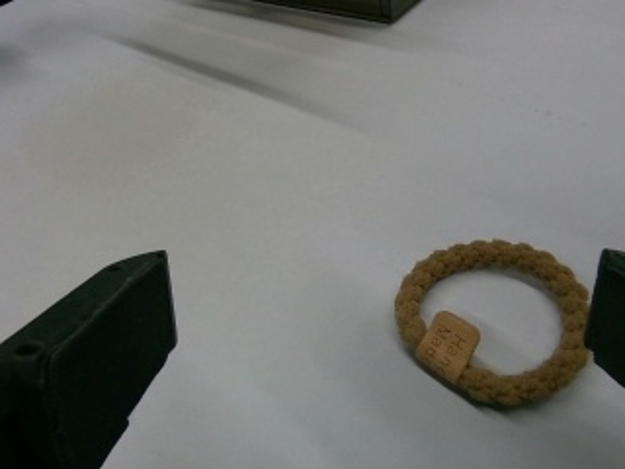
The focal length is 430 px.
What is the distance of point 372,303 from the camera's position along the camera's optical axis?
0.15 metres

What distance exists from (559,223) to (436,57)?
5.12 inches

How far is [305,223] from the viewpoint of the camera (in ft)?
0.59

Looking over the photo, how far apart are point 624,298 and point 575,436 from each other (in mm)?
53

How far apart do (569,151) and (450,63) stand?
9.0cm

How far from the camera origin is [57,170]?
0.26 metres

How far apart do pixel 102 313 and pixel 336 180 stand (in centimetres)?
13.6

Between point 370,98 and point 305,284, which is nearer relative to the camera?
point 305,284

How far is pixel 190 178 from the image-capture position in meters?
0.22

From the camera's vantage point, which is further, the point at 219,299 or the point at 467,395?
the point at 219,299

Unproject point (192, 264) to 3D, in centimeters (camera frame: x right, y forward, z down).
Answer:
(-5.0, 18.3, 1.3)

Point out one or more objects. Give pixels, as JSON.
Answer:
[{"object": "tan braided hair tie", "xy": [495, 323]}]

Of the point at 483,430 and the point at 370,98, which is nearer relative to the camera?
the point at 483,430

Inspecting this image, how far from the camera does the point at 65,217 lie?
0.23 m

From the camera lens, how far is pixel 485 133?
18.6 cm

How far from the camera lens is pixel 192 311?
0.17 m

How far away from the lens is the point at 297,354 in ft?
0.47

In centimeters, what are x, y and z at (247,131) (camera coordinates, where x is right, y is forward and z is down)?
(-3.5, 23.4, -5.6)
